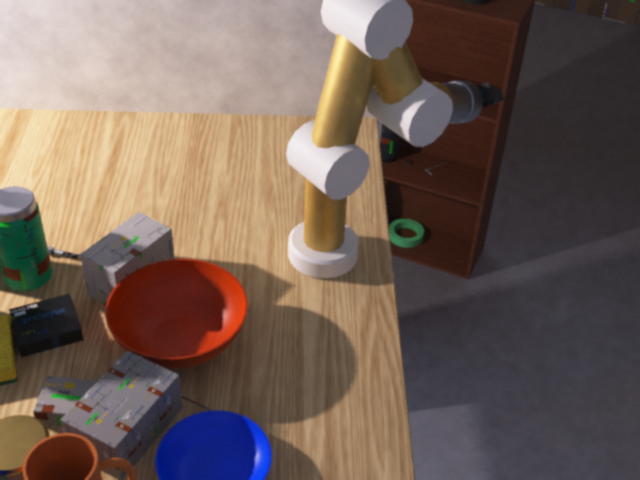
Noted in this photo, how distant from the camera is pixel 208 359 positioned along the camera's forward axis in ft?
3.746

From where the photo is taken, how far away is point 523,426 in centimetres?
223.1

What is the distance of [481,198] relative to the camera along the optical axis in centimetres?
243.3

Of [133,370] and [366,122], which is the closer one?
[133,370]

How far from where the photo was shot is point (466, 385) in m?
2.324

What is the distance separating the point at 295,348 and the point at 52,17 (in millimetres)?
729

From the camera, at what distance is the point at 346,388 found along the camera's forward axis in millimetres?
1164

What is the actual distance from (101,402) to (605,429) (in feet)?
5.089

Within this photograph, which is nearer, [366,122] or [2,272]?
[2,272]

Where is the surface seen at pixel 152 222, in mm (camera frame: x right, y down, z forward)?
(-238, -25, 1276)

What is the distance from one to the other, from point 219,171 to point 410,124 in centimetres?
45.0

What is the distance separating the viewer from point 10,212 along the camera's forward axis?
1184 millimetres

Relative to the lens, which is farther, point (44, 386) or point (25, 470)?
point (44, 386)

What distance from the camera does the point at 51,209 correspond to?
141.6 cm

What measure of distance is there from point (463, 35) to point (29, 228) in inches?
57.58

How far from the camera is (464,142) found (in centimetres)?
253.9

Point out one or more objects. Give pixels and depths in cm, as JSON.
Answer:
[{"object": "box", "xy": [45, 325], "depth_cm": 119.6}]

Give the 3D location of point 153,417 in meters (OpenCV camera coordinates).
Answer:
(-0.197, 0.210, 1.065)
